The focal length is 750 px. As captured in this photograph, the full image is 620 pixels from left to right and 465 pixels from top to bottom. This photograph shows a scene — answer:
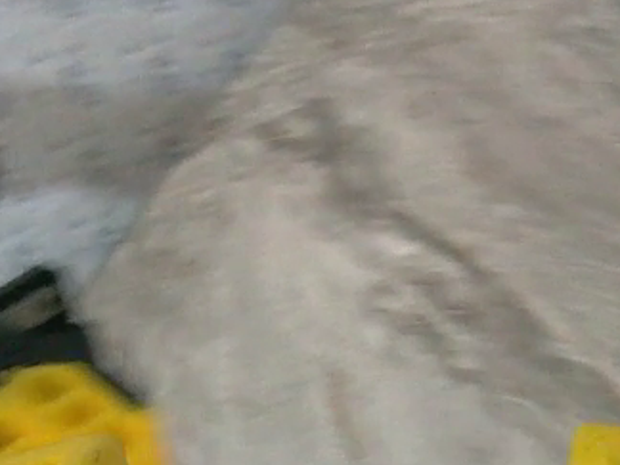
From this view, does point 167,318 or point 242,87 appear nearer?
point 167,318

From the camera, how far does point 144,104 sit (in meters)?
0.77

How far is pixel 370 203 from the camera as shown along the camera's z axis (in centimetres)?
54.4

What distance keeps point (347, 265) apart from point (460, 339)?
0.11 m

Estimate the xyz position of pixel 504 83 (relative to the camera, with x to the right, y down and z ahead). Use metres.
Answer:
(0.136, -0.105, 0.513)

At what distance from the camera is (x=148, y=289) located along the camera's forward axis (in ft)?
2.18

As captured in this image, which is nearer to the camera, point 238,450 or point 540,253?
point 540,253

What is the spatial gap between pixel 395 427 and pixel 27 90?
470mm

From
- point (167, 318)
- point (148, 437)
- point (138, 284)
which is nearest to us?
point (148, 437)

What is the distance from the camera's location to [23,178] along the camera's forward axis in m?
0.73

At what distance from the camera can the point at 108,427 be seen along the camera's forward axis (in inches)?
8.17

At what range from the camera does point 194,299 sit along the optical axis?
0.62 metres

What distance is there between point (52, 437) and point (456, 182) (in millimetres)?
353

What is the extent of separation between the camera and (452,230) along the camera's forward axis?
48.6 centimetres

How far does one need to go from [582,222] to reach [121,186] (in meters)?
0.51

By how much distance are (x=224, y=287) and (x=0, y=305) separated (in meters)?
0.36

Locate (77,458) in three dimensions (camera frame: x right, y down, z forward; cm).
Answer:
(-2.6, 2.5, 8.5)

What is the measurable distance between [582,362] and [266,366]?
0.741 ft

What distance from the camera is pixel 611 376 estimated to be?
0.38m

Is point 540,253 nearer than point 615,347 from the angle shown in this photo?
No

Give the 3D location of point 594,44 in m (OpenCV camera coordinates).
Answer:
(0.188, -0.124, 0.479)

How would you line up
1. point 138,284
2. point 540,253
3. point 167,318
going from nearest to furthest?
point 540,253 → point 167,318 → point 138,284

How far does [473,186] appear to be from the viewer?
49.1 centimetres
